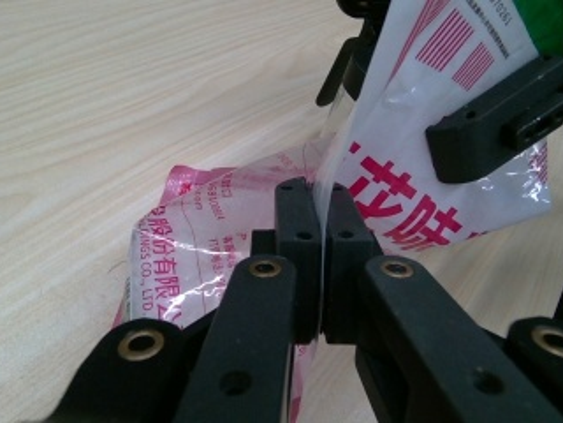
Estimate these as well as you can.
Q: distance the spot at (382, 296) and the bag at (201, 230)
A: They're about 7.4 centimetres apart.
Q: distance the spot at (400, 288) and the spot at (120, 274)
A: They're about 14.7 centimetres apart.
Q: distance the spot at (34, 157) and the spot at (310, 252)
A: They're about 19.0 centimetres apart.
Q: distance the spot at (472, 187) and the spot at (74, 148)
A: They're about 20.6 centimetres apart.
